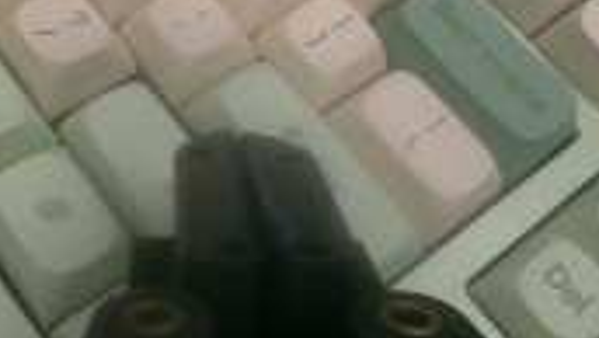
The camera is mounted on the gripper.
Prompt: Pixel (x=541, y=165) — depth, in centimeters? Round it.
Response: ~14cm

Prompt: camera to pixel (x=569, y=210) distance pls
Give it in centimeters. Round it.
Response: ~13cm

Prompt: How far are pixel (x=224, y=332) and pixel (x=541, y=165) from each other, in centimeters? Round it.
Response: ~8cm

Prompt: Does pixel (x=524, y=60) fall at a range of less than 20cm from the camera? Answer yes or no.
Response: yes

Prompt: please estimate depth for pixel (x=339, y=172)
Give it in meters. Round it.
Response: ~0.12m

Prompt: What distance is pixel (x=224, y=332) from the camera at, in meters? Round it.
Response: ~0.08m

